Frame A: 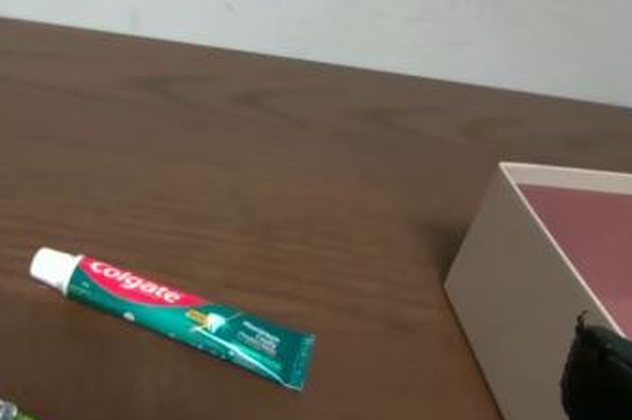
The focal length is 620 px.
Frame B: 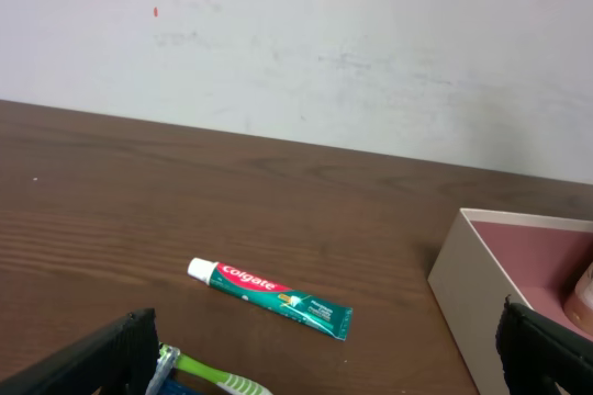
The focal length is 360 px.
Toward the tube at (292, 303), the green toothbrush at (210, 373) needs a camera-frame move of 0.05 m right, 0.03 m up and 0.06 m forward.
